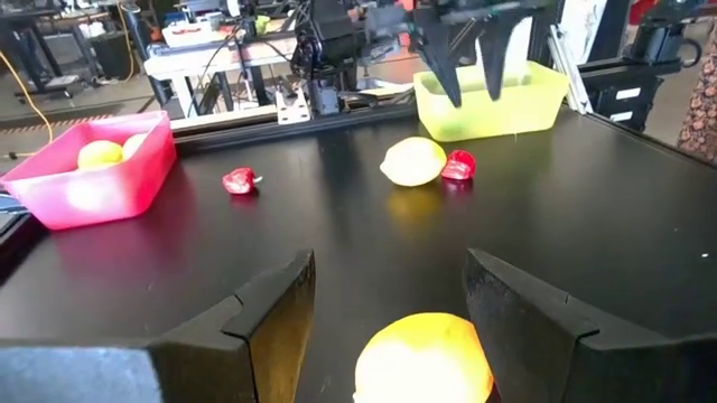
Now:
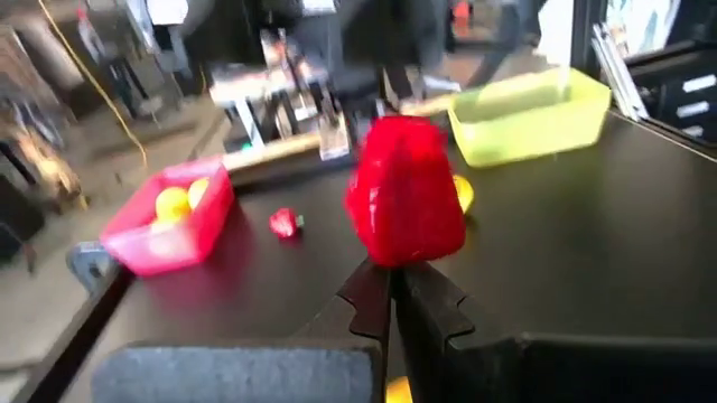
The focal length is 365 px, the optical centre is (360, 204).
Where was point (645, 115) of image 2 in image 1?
[591, 111]
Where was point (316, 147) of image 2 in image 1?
[272, 115]
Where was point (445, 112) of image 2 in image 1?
[409, 92]
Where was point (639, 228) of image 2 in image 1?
[597, 197]
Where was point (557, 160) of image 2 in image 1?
[517, 140]
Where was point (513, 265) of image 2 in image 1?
[485, 225]
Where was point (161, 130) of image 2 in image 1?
[74, 108]
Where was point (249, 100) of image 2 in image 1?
[188, 78]
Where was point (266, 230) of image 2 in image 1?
[215, 189]
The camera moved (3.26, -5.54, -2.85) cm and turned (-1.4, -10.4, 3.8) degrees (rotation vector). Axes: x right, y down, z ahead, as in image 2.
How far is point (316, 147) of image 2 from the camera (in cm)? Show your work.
Same point in image 1: (272, 115)
Lens distortion: small
Corrected for the turn = (272, 115) rotated by (1.4, 10.4, -3.8) degrees = (334, 112)
Disparity in y = 112 - 147 = -35 px
Pixels from centre = 112 - 204 = -92 px
Depth = (focal length * move down - pixels from centre * move ahead) / disparity = (365 * (-5.54) - (-92) * (-2.85)) / (-35) = (-2022.1 - 262.2) / (-35) = -2284.3 / (-35) = 65.3 cm
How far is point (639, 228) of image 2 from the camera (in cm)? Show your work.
Same point in image 1: (597, 197)
Lens distortion: small
Corrected for the turn = (597, 197) rotated by (1.4, 10.4, -3.8) degrees = (704, 166)
Disparity in x = 704 - 639 = 65 px
Pixels from centre = 704 - 360 = 344 px
Depth = (focal length * move right - pixels from centre * move ahead) / disparity = (365 * 3.26 - 344 * (-2.85)) / 65 = (1189.9 - (-980.4)) / 65 = 2170.3 / 65 = 33.4 cm
